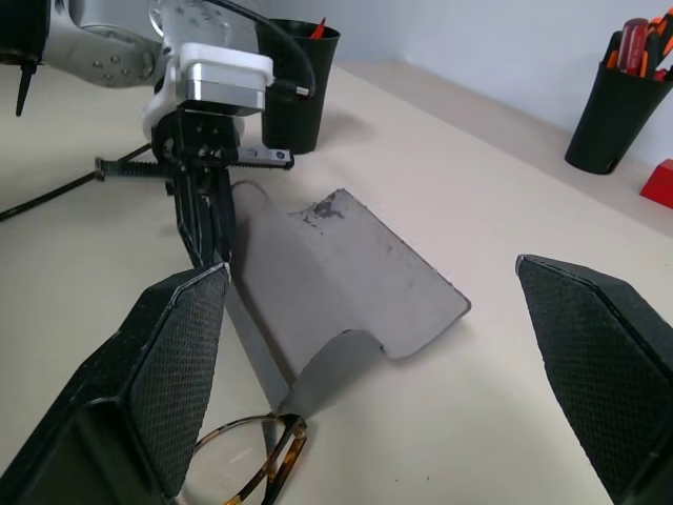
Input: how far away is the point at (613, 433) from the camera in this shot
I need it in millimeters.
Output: 67mm
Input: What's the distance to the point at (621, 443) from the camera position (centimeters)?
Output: 6.5cm
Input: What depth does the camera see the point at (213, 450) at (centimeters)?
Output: 18.8cm
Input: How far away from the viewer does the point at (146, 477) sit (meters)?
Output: 0.063m
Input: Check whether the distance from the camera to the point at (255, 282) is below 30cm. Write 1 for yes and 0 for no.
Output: 1
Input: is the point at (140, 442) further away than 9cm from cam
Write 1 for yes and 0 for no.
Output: 0
